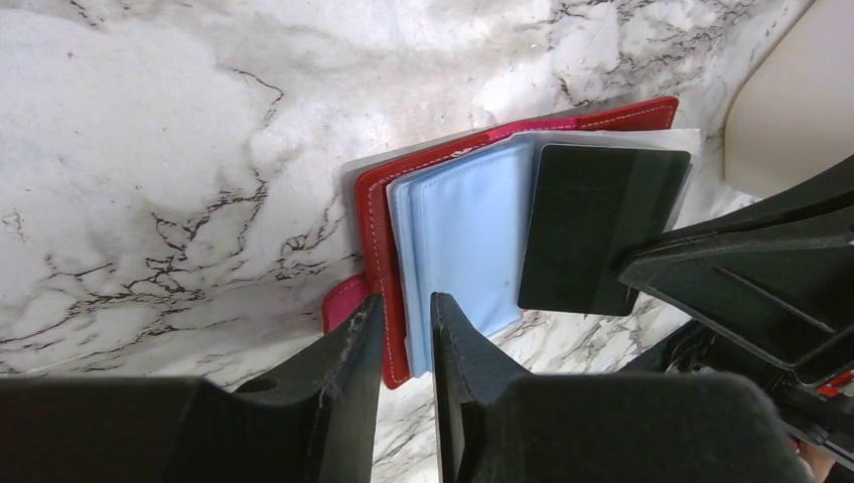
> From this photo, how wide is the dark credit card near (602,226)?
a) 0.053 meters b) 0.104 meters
a
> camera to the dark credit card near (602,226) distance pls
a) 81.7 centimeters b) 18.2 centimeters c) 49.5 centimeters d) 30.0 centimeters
b
